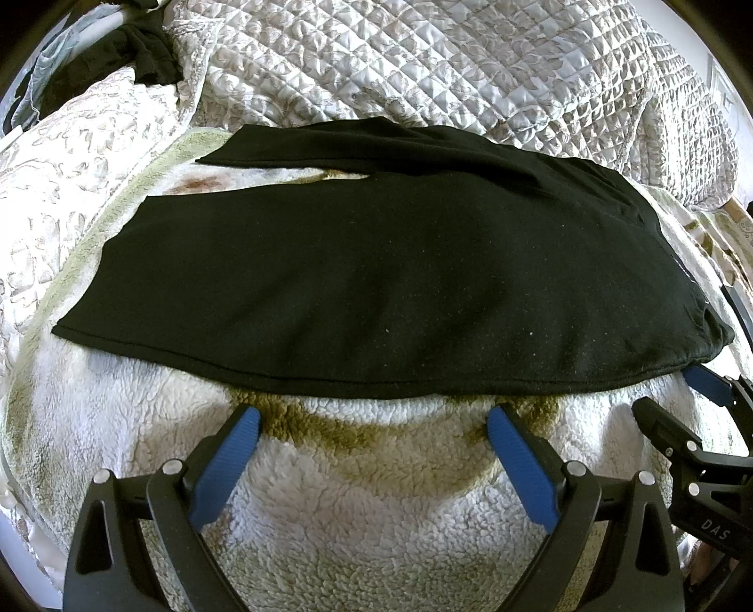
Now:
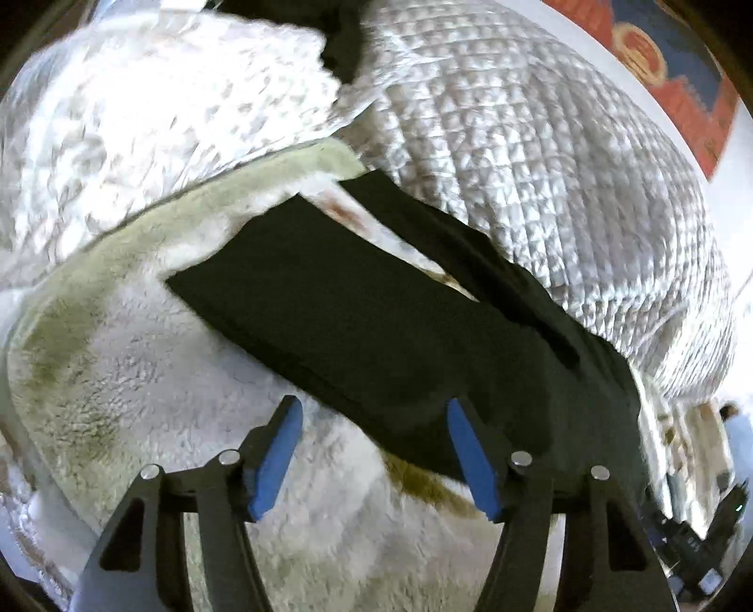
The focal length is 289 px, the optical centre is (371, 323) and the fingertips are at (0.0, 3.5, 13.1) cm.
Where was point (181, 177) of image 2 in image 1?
[61, 251]
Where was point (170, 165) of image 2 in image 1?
[46, 251]
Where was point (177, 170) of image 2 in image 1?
[54, 250]
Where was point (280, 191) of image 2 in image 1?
[135, 205]
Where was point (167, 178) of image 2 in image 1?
[49, 260]
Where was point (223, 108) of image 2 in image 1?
[63, 184]
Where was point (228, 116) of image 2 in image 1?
[70, 185]
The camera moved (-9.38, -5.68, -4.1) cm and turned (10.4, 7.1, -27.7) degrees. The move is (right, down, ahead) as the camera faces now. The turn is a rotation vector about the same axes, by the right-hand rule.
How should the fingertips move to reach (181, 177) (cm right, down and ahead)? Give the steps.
Match in image 1: (61, 251)
Lens distortion: too large to triangulate
Depth ≈ 16.6 cm
Right of the camera ≈ -14.6 cm
Down from the camera ≈ -11.2 cm
Offset = (right, down, depth) - fingertips = (-14.6, -11.2, 16.6) - (0.0, 3.5, 13.1) = (-14.6, -14.7, 3.5) cm
Between the fingers? no
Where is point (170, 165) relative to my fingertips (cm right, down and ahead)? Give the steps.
Match in image 1: (46, 251)
Lens distortion: too large to triangulate
Depth ≈ 14.8 cm
Right of the camera ≈ -14.6 cm
Down from the camera ≈ -11.4 cm
Offset = (right, down, depth) - fingertips = (-14.6, -11.4, 14.8) - (0.0, 3.5, 13.1) = (-14.6, -14.9, 1.7) cm
Between the fingers? no
